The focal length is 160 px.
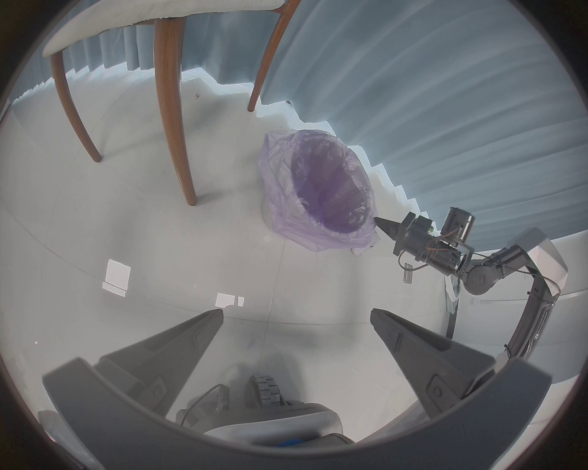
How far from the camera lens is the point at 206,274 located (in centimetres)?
40.2

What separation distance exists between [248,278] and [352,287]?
0.430m

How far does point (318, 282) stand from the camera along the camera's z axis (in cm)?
57.5

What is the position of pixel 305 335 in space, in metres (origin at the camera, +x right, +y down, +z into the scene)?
(0.039, 0.358, 0.516)

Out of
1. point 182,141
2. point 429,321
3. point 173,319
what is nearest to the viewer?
point 182,141

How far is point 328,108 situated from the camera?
523 millimetres

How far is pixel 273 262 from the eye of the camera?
52.0 centimetres

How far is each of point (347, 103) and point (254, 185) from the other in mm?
490

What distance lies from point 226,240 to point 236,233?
3.7cm

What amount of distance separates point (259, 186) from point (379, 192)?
688 mm

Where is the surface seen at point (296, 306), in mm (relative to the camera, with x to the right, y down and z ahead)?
(9, 247, 526)

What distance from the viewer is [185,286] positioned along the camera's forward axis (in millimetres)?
370

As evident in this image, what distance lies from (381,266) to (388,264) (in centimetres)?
6.1

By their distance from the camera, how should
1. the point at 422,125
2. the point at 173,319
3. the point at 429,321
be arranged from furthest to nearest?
1. the point at 429,321
2. the point at 422,125
3. the point at 173,319

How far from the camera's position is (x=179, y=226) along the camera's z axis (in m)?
0.379

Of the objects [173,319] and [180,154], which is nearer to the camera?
[180,154]

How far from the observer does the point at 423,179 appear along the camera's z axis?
0.694 m

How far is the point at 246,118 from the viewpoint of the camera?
1.629 feet

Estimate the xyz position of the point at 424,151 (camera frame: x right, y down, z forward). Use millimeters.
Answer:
(595, -387, 541)

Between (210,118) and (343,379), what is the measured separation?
1.182 meters

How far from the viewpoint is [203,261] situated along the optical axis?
15.72 inches

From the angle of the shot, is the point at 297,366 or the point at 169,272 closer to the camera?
the point at 169,272
